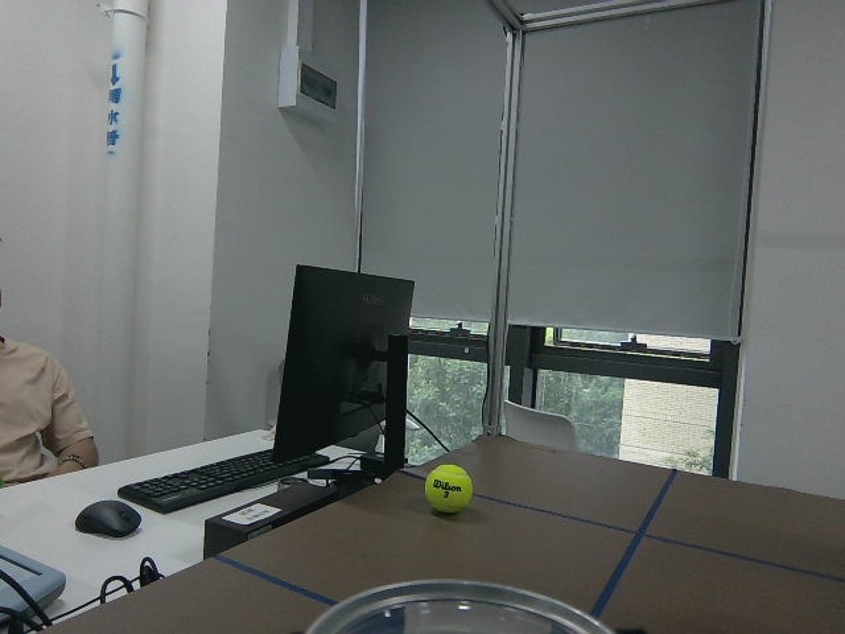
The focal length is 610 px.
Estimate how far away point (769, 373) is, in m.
2.066
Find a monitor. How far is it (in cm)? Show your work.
Location: (345, 373)
Opposite edges: (339, 440), (350, 273)
Size in the image = sqrt((350 - 339)^2 + (440 - 273)^2) = 167 px
Physical size ≈ 31.0 cm
Depth = focal length * physical size / size in the image = 610 * 31.0 / 167 = 113.2 cm
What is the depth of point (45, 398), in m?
1.586
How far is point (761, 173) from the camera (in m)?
2.085
